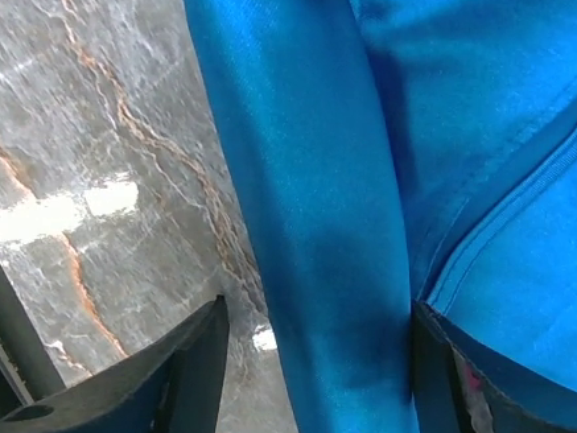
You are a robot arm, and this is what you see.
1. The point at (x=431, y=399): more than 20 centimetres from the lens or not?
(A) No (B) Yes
A
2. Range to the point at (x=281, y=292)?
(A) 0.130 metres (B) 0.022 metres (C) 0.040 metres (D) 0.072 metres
A
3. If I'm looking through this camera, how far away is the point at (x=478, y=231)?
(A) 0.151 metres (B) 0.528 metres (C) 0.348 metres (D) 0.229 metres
A
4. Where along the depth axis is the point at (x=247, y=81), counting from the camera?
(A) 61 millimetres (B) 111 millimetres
B
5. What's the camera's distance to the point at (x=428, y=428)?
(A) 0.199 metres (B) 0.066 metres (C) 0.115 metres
C
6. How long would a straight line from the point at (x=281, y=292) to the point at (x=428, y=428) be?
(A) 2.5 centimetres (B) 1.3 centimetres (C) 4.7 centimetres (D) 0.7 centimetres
C
